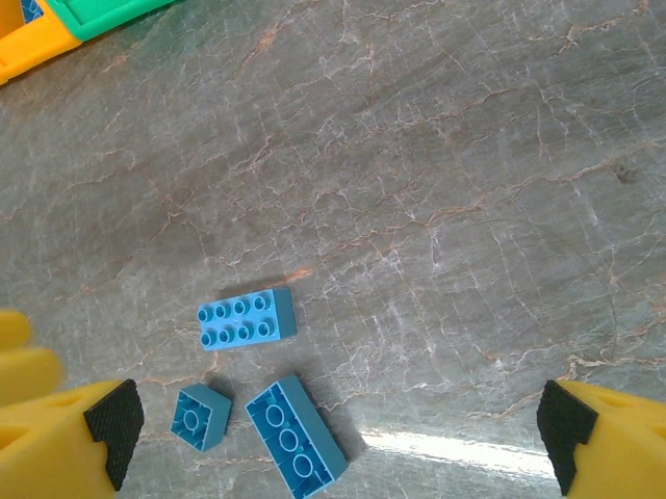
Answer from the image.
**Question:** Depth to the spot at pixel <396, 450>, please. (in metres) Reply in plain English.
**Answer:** Looking through the camera, the spot at pixel <396, 450> is about 0.231 m away.

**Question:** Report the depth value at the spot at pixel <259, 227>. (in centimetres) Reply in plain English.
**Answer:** The distance between the lens and the spot at pixel <259, 227> is 28.2 cm.

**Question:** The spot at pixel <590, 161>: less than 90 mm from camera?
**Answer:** No.

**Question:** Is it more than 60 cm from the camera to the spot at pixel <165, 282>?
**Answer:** No.

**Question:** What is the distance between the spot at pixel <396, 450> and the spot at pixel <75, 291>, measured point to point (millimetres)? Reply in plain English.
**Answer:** In the real scene, the spot at pixel <396, 450> and the spot at pixel <75, 291> are separated by 321 mm, point to point.

